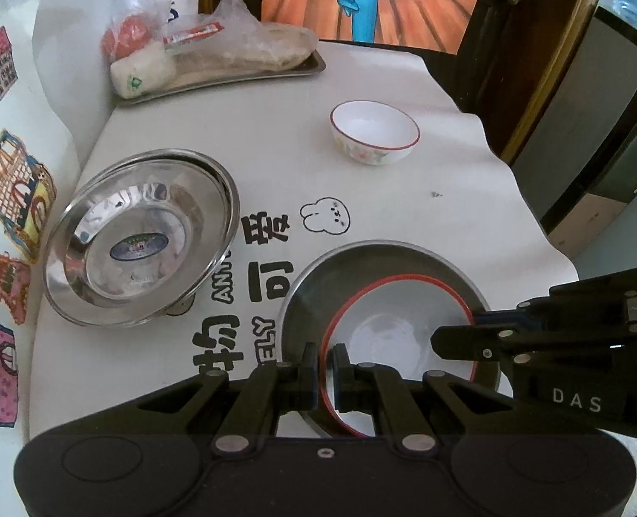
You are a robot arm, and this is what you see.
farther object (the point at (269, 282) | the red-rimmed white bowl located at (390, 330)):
point at (269, 282)
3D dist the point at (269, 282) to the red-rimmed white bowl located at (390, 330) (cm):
9.4
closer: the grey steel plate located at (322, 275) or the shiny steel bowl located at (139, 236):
grey steel plate
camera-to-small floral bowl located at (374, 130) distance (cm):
31.1
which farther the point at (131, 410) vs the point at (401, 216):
point at (401, 216)
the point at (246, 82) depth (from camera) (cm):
37.7
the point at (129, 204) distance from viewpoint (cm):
23.3
